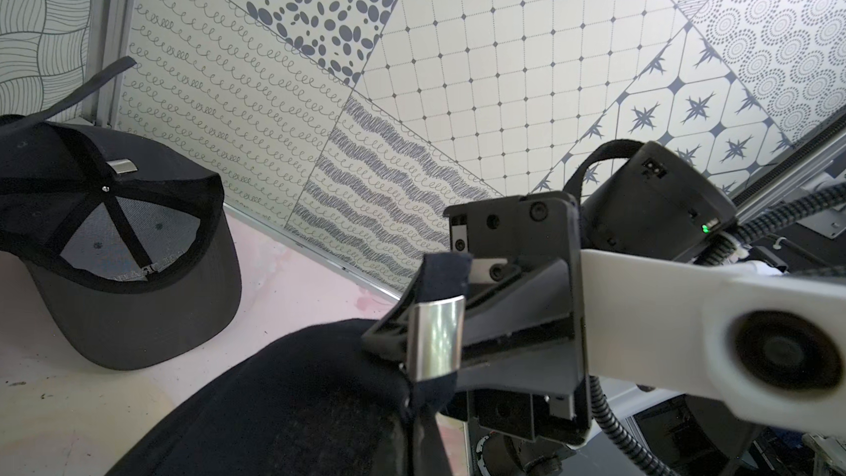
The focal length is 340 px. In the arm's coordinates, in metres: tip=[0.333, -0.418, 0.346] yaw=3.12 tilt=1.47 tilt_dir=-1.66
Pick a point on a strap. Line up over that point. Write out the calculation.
Strap: pixel (443, 272)
Where the gripper would land: (410, 425)
Gap right in the picture ≈ -0.011 m (measured in the arm's xy plane; from this camera angle, the point appears right of the landing spot)
Gap up in the picture ≈ 0.018 m
Picture right, in the arm's axes = (cos(yaw), sin(yaw)) = (cos(3.12), sin(3.12)) = (-1.000, 0.022)
Picture up, in the arm's axes = (-sin(yaw), cos(yaw)) = (-0.022, -1.000)
Move = gap right × picture right + gap up × picture up = -0.011 × (-1.000, 0.022) + 0.018 × (-0.022, -1.000) = (0.011, -0.018) m
Goal = tip + move = (0.333, -0.418) + (0.011, -0.018) = (0.344, -0.436) m
Length of the move = √(0.011² + (-0.018)²) = 0.021 m
Lined up before the move (within 0.02 m)? 0.021 ≥ 0.02, so no
